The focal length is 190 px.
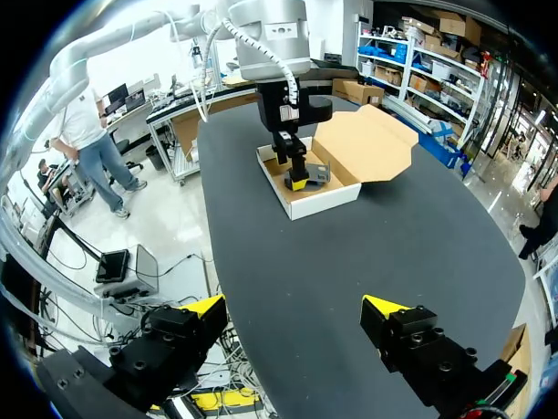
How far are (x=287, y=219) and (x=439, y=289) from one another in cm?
30.4

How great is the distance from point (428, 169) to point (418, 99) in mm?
2937

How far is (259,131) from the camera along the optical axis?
0.58 meters

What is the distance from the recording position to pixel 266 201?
372 mm

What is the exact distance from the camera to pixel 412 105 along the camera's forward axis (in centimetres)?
192.7

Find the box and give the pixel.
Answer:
[325,190]

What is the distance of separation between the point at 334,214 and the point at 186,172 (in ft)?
5.30

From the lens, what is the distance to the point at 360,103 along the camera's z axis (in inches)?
68.78

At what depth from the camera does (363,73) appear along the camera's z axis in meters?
2.52

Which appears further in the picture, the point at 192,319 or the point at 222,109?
the point at 222,109

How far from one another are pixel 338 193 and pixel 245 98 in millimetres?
1504

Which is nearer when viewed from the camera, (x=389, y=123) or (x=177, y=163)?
(x=389, y=123)

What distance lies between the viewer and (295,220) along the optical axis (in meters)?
0.34

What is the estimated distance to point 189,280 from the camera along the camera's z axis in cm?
93.8

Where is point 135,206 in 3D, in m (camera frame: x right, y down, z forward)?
(-1.464, -0.063, 1.556)

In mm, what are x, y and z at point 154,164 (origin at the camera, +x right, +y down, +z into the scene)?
(-1455, -549, 1864)

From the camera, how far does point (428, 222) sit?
0.31 metres

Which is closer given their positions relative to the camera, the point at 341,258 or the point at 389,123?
the point at 341,258
